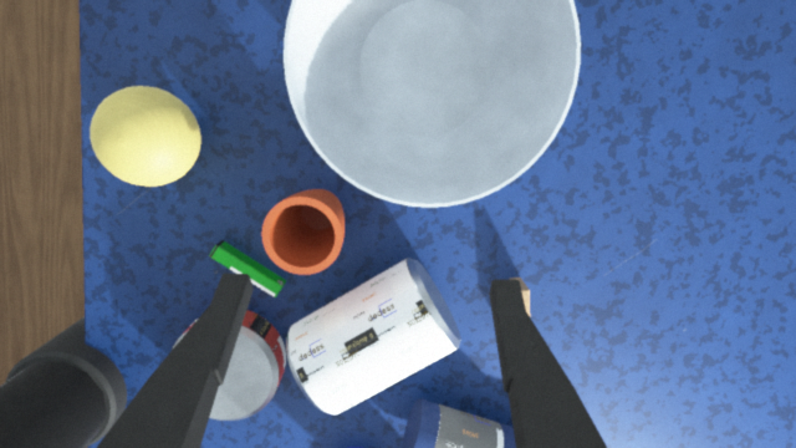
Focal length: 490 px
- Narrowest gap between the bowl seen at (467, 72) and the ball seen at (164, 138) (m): 0.082
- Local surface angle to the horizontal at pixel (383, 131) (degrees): 46
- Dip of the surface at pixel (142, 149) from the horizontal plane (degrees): 22
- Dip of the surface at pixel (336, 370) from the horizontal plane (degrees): 9
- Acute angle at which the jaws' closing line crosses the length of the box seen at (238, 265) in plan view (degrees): 34
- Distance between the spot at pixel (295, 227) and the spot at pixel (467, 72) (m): 0.167
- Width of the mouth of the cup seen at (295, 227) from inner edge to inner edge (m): 0.041
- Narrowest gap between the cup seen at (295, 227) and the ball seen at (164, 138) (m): 0.068
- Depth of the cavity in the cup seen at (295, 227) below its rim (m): 0.070
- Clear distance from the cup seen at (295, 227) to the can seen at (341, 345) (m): 0.035
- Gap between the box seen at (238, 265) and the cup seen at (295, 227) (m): 0.042
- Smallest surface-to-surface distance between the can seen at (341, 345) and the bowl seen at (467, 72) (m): 0.053
